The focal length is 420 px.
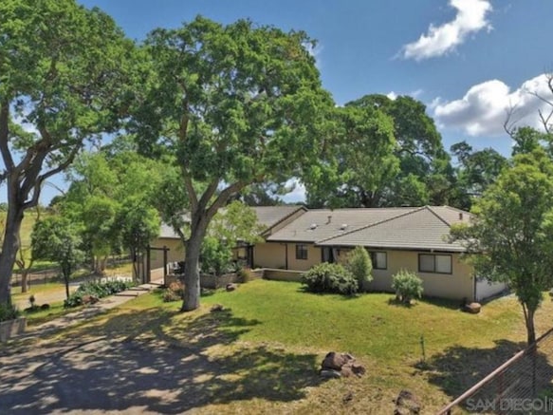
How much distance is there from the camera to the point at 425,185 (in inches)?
1757

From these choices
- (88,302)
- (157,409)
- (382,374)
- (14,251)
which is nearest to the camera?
(157,409)

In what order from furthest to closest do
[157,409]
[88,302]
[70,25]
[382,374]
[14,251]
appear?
[88,302], [14,251], [70,25], [382,374], [157,409]

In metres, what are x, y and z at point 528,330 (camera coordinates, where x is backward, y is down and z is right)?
(-13.14, 3.84, 7.86)

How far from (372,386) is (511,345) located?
6465 millimetres

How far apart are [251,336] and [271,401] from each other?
532 centimetres

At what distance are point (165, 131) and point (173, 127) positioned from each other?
0.52 meters

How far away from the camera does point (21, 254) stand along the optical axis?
115 feet

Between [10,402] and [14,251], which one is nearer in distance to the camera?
[10,402]

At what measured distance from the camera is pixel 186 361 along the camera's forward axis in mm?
13218

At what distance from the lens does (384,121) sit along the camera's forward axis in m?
16.1

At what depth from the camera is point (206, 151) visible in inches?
566

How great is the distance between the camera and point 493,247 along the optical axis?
12855 mm

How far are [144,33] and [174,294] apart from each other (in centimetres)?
1270

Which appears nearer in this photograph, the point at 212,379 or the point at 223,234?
the point at 212,379

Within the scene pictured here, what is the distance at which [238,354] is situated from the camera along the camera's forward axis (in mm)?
13612

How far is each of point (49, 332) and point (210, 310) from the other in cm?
656

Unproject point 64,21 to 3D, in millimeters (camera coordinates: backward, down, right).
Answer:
(-15224, -6652, -7599)

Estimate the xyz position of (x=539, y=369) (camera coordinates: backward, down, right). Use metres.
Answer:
(-11.79, 4.53, 7.34)

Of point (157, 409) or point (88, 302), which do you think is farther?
point (88, 302)

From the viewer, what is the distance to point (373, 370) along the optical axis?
11.8 m

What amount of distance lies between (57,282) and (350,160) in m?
34.0

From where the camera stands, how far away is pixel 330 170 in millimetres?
15641
